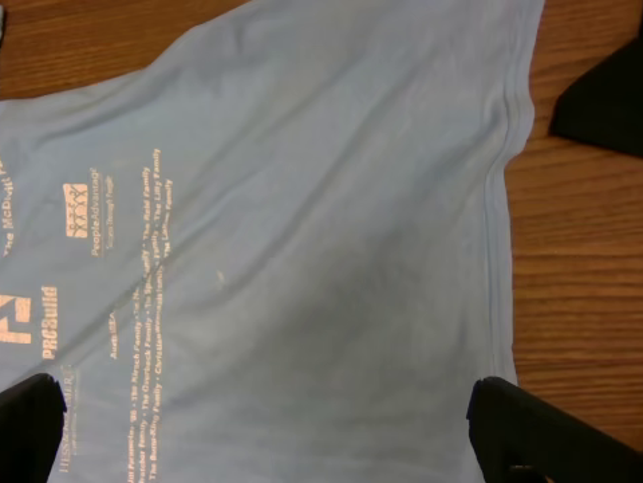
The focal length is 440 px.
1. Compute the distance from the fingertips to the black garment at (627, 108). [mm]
Roughly 298 mm
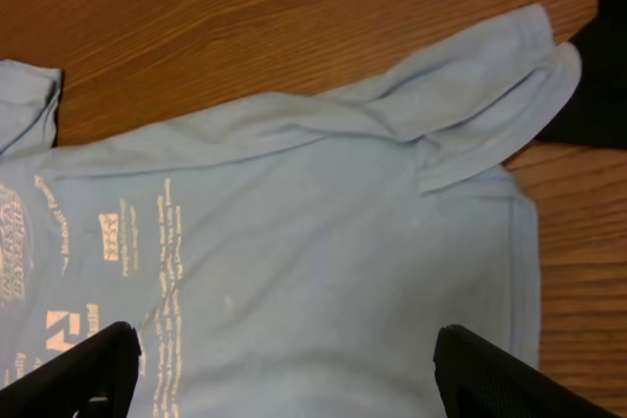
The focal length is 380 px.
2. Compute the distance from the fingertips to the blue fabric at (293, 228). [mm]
Roughly 178 mm
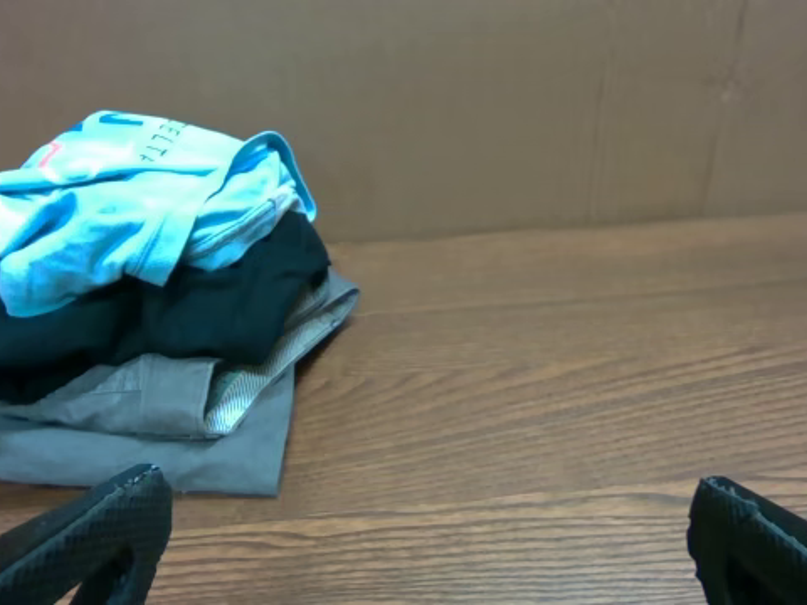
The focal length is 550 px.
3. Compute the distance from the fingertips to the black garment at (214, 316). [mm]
Roughly 256 mm
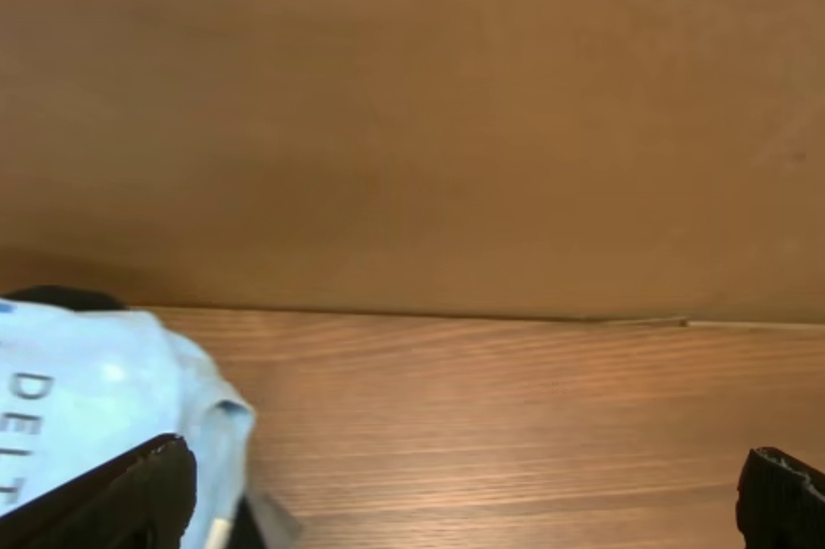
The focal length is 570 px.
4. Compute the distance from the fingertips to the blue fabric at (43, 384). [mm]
Roughly 275 mm
